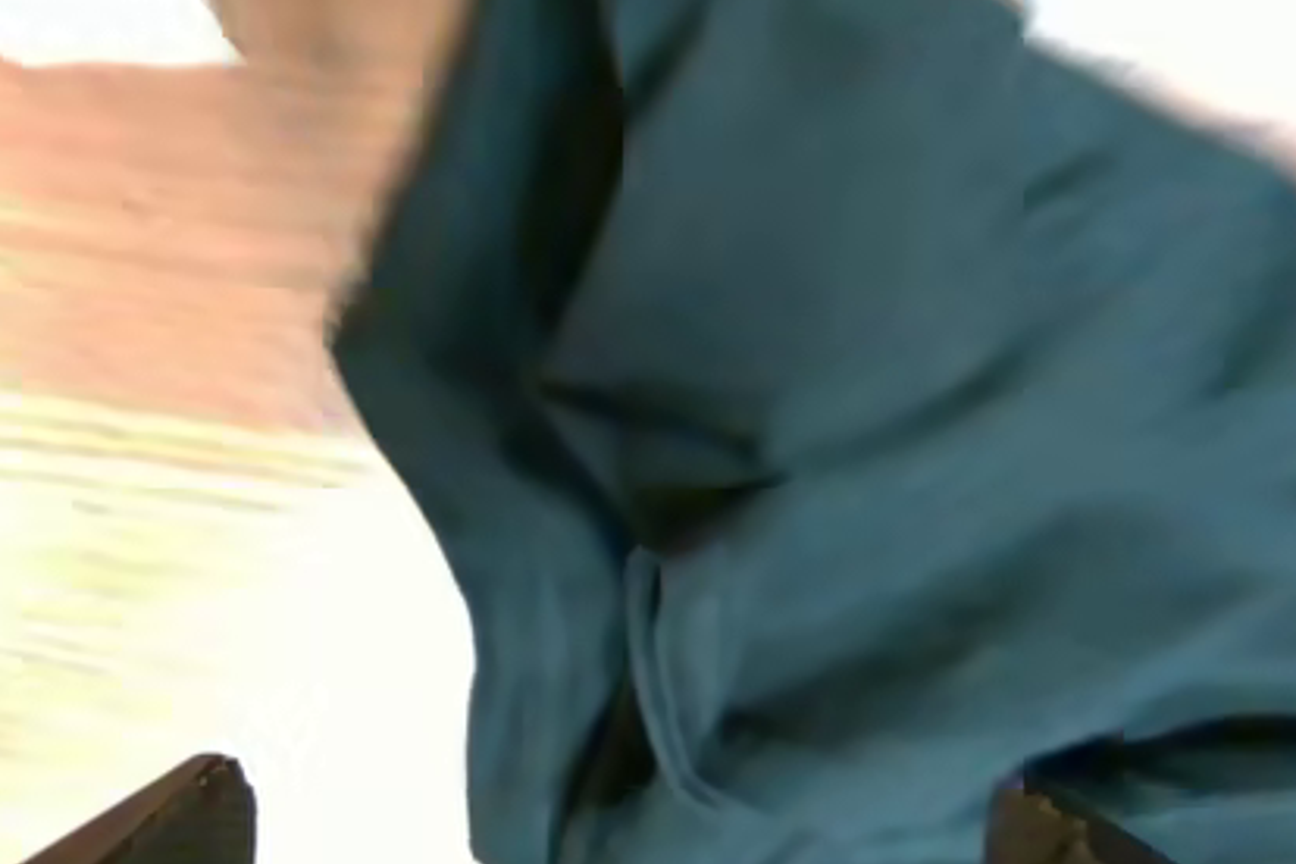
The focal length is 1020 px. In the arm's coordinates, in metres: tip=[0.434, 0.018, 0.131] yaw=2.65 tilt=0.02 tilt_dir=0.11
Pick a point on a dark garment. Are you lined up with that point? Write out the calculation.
Dark garment: at (959, 455)
Where the gripper would land: (636, 322)
Error right in the picture ≈ 0.073 m
Error up in the picture ≈ -0.030 m
Picture right, in the arm's axes = (cos(yaw), sin(yaw)) = (cos(2.65), sin(2.65)) = (-0.882, 0.472)
Picture up, in the arm's axes = (-sin(yaw), cos(yaw)) = (-0.472, -0.882)
Move = error right × picture right + error up × picture up = 0.073 × (-0.882, 0.472) + (-0.030) × (-0.472, -0.882) = (-0.050, 0.061) m
New position = tip + move = (0.434, 0.018) + (-0.050, 0.061) = (0.384, 0.079) m
Distance to move = √((-0.050)² + 0.061²) = 0.079 m
Lined up (within 0.02 m)? 0.079 ≥ 0.02, so no
